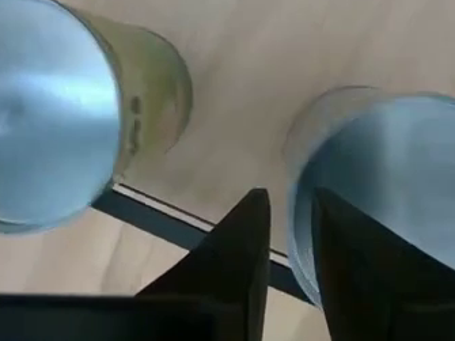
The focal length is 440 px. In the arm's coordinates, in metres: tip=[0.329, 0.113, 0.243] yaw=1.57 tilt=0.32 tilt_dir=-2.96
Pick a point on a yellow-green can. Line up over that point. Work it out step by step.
Yellow-green can: pixel (12, 103)
Where the gripper would land: (281, 159)
Offset right in the image ≈ -0.078 m
Offset up in the image ≈ 0.026 m
Image right, in the arm's axes = (cos(yaw), sin(yaw)) = (cos(1.57), sin(1.57)) = (0.001, 1.000)
Image up, in the arm's axes = (-sin(yaw), cos(yaw)) = (-1.000, 0.001)
Move = offset right × image right + offset up × image up = -0.078 × (0.001, 1.000) + 0.026 × (-1.000, 0.001) = (-0.026, -0.078) m
New position = tip + move = (0.329, 0.113) + (-0.026, -0.078) = (0.303, 0.035) m
Length of the move = √((-0.026)² + (-0.078)²) = 0.082 m
Already lined up (within 0.02 m)? 0.082 ≥ 0.02, so no
